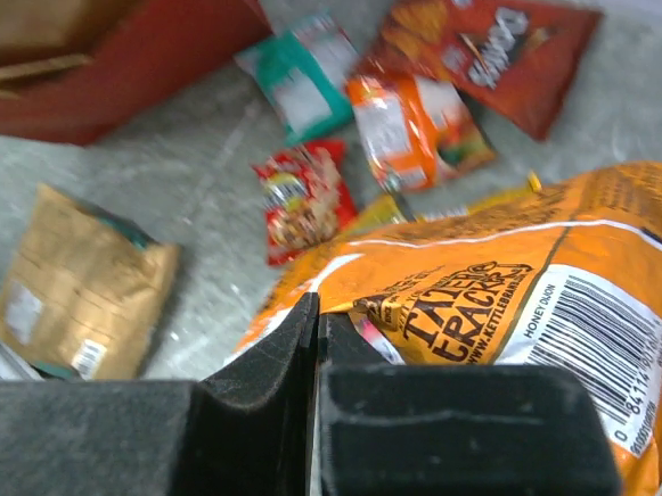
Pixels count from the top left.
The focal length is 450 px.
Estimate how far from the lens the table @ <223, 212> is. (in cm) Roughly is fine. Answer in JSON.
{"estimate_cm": 56}
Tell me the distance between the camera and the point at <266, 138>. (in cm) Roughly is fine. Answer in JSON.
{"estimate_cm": 56}
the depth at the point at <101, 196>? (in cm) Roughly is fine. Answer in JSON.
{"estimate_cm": 61}
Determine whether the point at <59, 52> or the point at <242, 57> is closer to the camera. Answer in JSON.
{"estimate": "point at <59, 52>"}
